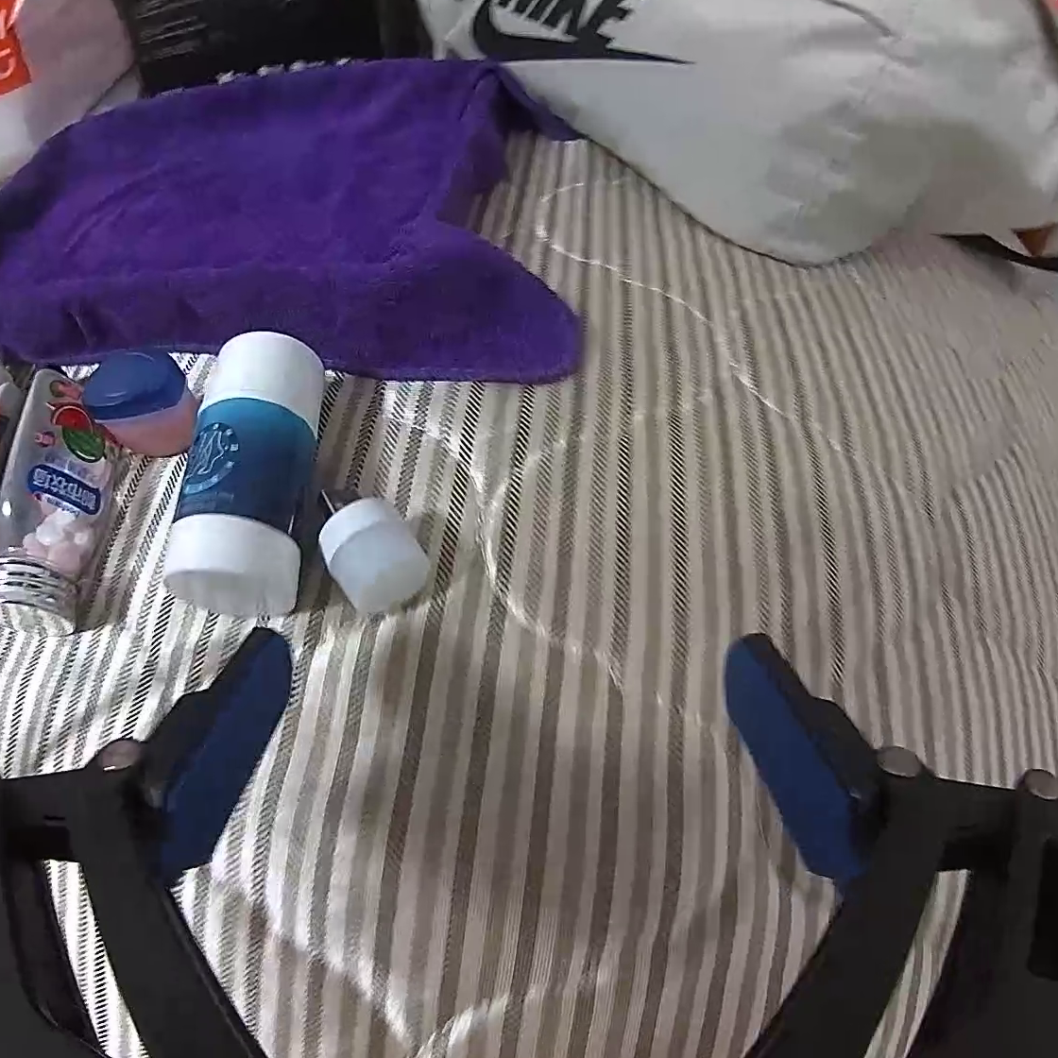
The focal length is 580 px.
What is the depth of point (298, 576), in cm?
14.8
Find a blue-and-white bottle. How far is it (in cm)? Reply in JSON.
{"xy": [246, 464], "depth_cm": 13.1}
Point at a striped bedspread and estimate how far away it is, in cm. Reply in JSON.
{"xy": [685, 497], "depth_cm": 16.2}
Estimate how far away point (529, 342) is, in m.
0.177
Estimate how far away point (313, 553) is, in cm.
15.2
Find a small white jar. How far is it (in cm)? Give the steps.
Location: (373, 554)
Edge pixels: (348, 504), (401, 609)
Apparent size = √((401 - 348)² + (609 - 504)²) = 118 px
True size ≈ 2.9 cm
Distance = focal length · true size / apparent size = 580 · 2.9 / 118 = 14.3 cm
